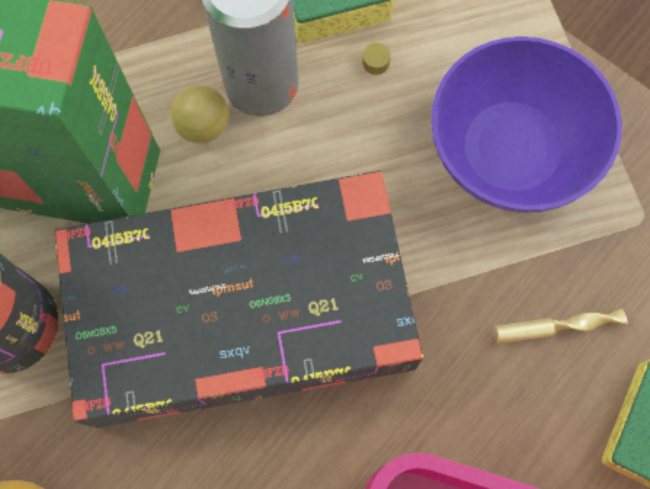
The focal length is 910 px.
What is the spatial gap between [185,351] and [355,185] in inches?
5.75

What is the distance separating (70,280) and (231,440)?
5.66 inches

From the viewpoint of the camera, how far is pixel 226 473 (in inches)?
22.70

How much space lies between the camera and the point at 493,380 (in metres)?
0.592

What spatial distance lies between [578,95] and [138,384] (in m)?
0.343

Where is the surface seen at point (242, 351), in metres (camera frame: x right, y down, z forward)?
(-0.049, 0.064, 0.543)

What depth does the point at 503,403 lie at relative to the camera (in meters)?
0.588

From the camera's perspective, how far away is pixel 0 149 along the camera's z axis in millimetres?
492

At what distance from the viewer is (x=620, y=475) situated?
1.891 ft

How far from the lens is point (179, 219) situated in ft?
1.855

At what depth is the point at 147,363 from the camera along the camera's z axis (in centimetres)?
54.1

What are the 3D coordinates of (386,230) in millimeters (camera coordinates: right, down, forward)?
(37, -9, 563)

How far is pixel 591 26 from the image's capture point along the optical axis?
1501 mm

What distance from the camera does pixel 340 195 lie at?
1.867 ft

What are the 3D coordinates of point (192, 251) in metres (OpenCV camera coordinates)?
(-0.082, 0.004, 0.560)
